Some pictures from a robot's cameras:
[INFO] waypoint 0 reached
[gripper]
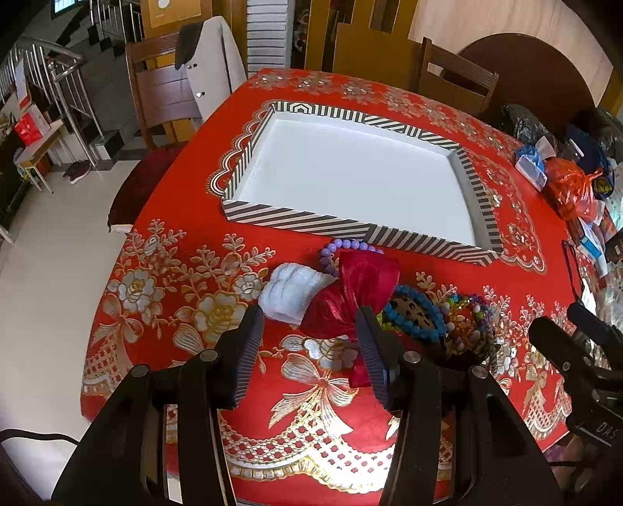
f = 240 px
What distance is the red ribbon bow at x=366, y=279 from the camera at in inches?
Approx. 6.6 inches.
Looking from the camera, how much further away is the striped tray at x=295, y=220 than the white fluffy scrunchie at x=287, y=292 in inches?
Approx. 1.9 inches.
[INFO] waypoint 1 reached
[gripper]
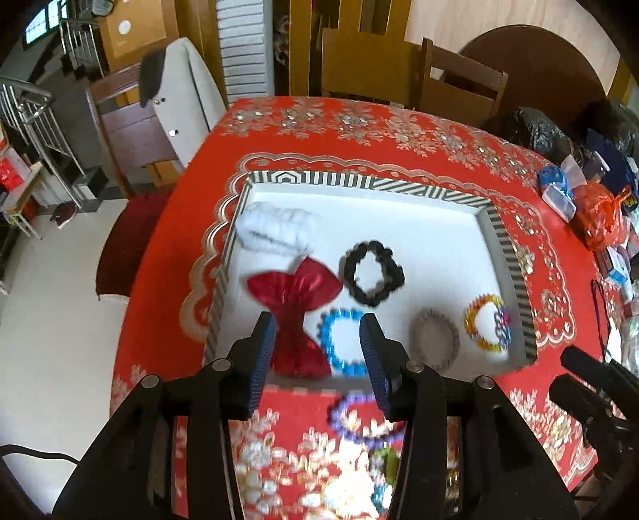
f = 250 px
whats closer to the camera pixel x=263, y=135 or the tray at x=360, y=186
The tray at x=360, y=186.
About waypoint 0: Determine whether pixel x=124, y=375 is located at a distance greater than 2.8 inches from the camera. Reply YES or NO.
YES.
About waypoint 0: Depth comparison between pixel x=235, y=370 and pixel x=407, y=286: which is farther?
Pixel x=407, y=286.
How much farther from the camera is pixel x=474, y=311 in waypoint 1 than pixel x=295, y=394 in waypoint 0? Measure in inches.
2.1 inches.
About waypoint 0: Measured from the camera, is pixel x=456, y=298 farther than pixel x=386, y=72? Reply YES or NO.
NO.
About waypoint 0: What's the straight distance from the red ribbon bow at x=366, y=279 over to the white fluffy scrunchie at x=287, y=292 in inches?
Approx. 2.4 inches.
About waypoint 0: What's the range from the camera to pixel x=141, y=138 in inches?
Approx. 59.4 inches.
